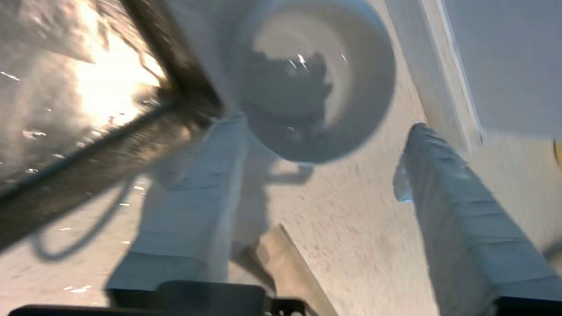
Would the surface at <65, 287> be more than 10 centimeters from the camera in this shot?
Yep
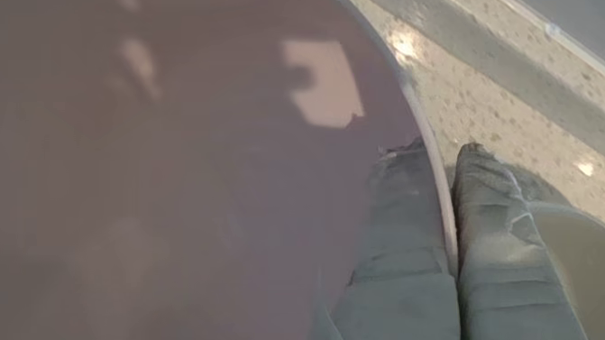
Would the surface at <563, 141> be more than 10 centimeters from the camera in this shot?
Yep
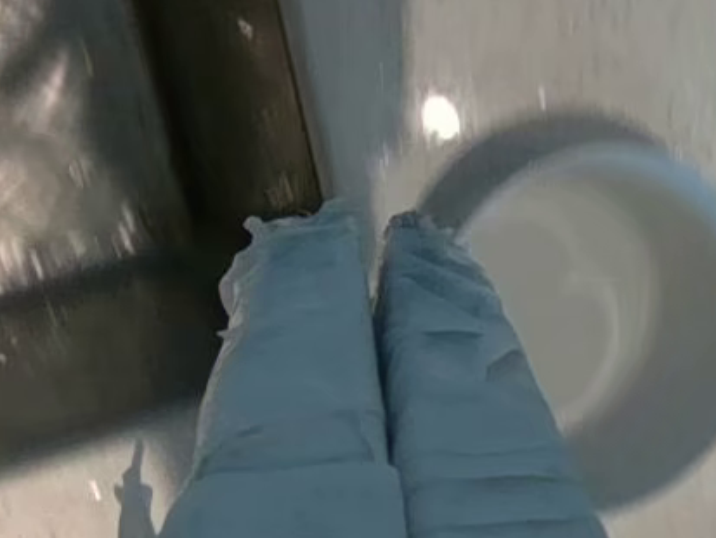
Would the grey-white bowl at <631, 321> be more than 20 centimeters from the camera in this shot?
Yep
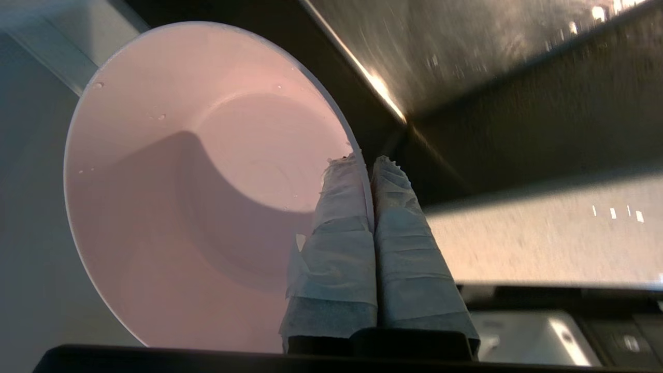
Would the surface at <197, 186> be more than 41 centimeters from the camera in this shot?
Nope
